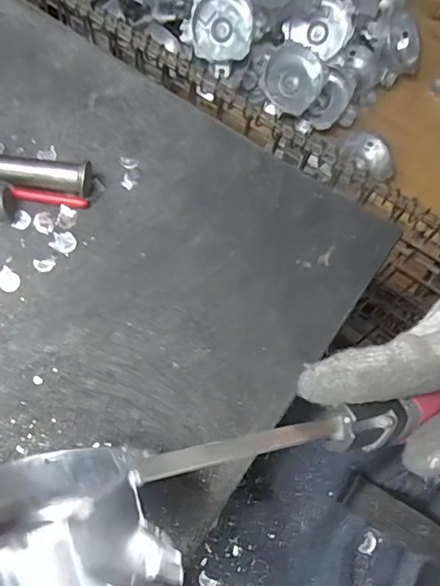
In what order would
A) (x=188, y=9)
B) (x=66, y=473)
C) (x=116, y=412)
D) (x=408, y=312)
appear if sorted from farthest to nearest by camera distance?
(x=188, y=9) → (x=408, y=312) → (x=116, y=412) → (x=66, y=473)

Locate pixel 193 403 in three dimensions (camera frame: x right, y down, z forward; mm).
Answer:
(-19, 77, 329)

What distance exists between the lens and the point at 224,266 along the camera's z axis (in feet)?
1.192

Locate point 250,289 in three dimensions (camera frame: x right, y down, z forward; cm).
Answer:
(2.1, 0.0, 35.9)

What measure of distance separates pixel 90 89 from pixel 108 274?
0.155 meters

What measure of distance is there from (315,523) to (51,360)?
8.70 inches

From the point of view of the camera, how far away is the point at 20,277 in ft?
1.152

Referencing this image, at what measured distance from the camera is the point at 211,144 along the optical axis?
1.303 feet

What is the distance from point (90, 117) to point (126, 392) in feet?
0.717

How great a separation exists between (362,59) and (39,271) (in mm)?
1058

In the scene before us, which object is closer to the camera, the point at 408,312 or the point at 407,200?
the point at 407,200

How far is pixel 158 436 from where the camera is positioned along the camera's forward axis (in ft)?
1.047

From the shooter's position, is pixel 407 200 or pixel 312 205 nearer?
pixel 312 205

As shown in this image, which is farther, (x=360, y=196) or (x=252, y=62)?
(x=252, y=62)

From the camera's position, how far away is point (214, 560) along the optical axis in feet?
1.176

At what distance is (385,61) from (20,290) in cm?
103.6

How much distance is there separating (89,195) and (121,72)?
10.7cm

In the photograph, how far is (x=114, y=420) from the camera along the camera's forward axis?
32.2cm

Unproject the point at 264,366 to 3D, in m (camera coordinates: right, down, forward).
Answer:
(0.030, 0.053, 0.340)

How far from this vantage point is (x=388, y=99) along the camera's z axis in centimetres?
118.2

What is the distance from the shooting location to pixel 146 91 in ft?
1.344

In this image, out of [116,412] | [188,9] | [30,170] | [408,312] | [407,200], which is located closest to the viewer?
[116,412]

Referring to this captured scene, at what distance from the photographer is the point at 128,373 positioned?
333 mm
